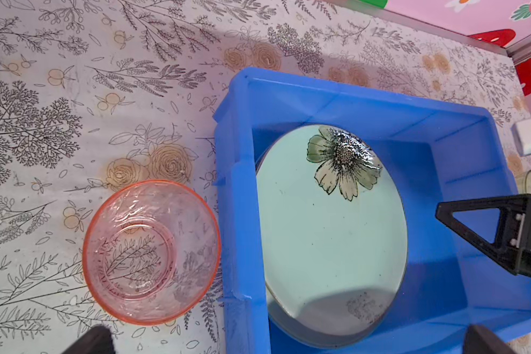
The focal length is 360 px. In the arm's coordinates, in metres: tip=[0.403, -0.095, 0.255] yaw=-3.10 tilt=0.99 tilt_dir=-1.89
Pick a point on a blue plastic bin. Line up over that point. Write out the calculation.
Blue plastic bin: at (234, 236)
Where the gripper would land: (143, 328)
Gap right in the picture ≈ 0.039 m
Gap up in the picture ≈ 0.055 m
Picture right, in the arm's axes = (cos(yaw), sin(yaw)) = (cos(-3.10), sin(-3.10)) = (-0.999, -0.042)
Picture up, in the arm's axes = (-sin(yaw), cos(yaw)) = (0.042, -0.999)
Move = gap right × picture right + gap up × picture up = 0.039 × (-0.999, -0.042) + 0.055 × (0.042, -0.999) = (-0.037, -0.057) m
Target = tip + move = (0.403, -0.095) + (-0.037, -0.057) = (0.366, -0.152) m
Distance to move = √((-0.037)² + (-0.057)²) = 0.068 m
Lined up already (within 0.02 m)? 0.068 ≥ 0.02, so no
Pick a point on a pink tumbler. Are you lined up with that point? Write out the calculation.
Pink tumbler: at (151, 250)
Where the gripper would land: (143, 328)
Gap right in the picture ≈ -0.003 m
Gap up in the picture ≈ 0.057 m
Picture right, in the arm's axes = (cos(yaw), sin(yaw)) = (cos(-3.10), sin(-3.10)) = (-0.999, -0.042)
Picture up, in the arm's axes = (-sin(yaw), cos(yaw)) = (0.042, -0.999)
Move = gap right × picture right + gap up × picture up = -0.003 × (-0.999, -0.042) + 0.057 × (0.042, -0.999) = (0.005, -0.057) m
Target = tip + move = (0.403, -0.095) + (0.005, -0.057) = (0.408, -0.152) m
Distance to move = √(0.005² + (-0.057)²) = 0.057 m
Lined up (within 0.02 m)? 0.057 ≥ 0.02, so no
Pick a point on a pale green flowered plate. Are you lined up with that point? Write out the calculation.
Pale green flowered plate: at (332, 242)
Where the gripper would land: (143, 328)
Gap right in the picture ≈ 0.168 m
Gap up in the picture ≈ 0.071 m
Picture right, in the arm's axes = (cos(yaw), sin(yaw)) = (cos(-3.10), sin(-3.10)) = (-0.999, -0.042)
Picture up, in the arm's axes = (-sin(yaw), cos(yaw)) = (0.042, -0.999)
Move = gap right × picture right + gap up × picture up = 0.168 × (-0.999, -0.042) + 0.071 × (0.042, -0.999) = (-0.165, -0.078) m
Target = tip + move = (0.403, -0.095) + (-0.165, -0.078) = (0.238, -0.173) m
Distance to move = √((-0.165)² + (-0.078)²) = 0.183 m
Lined up (within 0.02 m)? 0.183 ≥ 0.02, so no
